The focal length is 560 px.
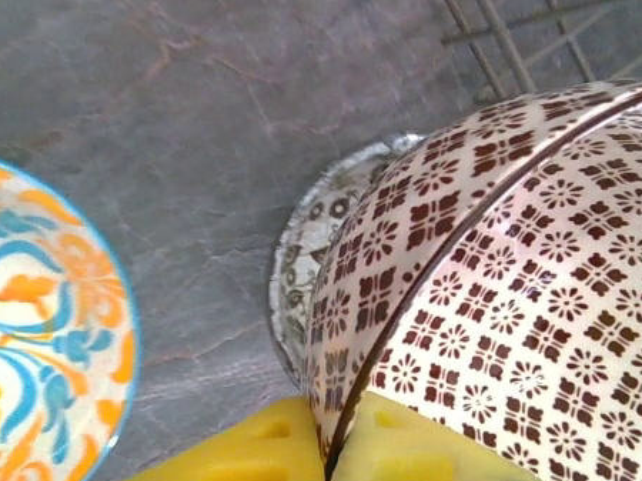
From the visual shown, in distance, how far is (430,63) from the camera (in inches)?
10.41

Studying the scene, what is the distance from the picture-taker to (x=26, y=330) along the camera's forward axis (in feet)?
0.66

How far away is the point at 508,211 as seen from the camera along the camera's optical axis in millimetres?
143

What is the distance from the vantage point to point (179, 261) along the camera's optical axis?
0.796 ft

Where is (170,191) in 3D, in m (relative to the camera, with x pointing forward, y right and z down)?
(0.236, -0.063, -0.021)

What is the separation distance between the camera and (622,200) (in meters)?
0.13

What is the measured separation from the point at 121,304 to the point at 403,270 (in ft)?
0.40

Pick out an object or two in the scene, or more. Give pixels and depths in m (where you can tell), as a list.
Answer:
- grey-patterned bowl [310, 239]
- brown-and-white bowl [567, 303]: 0.149 m

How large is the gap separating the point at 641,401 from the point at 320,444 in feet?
0.34

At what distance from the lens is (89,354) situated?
0.19 meters

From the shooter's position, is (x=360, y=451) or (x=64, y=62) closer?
(x=360, y=451)

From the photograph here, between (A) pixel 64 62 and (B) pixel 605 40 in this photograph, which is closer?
(A) pixel 64 62

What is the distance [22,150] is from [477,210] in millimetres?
202

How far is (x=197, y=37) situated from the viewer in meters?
0.23

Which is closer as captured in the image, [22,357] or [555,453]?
[555,453]

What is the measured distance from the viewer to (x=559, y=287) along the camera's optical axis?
149 mm

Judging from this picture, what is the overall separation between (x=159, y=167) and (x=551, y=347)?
0.16 metres

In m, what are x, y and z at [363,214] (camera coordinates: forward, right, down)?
(0.097, 0.007, -0.004)
